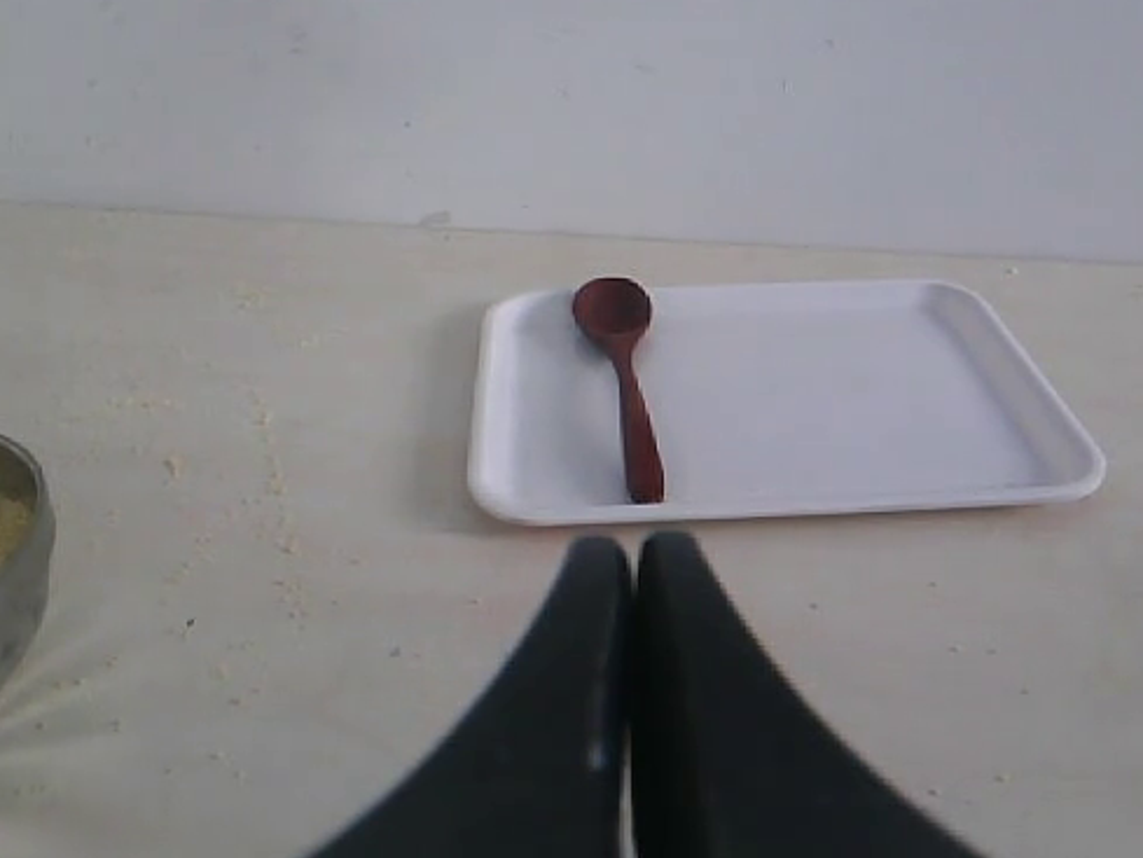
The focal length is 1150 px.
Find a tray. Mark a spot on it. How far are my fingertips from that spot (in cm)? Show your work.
Where the fingertips would meet: pixel (635, 615), depth ≈ 12.0 cm
Tray: pixel (833, 405), depth ≈ 53.4 cm
Forward = object depth - fingertip depth = 53.4 - 12.0 = 41.4 cm
Right of the fingertips ≈ 9.0 cm
Down from the fingertips ≈ 1.3 cm
Straight-line distance = sqrt(forward^2 + right^2 + down^2) = sqrt(41.4^2 + 9.0^2 + 1.3^2) = 42.4 cm
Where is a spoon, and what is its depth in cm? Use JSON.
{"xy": [627, 384], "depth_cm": 52.9}
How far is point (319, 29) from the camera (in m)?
0.669
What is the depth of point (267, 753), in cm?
36.0
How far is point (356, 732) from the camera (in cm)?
36.8
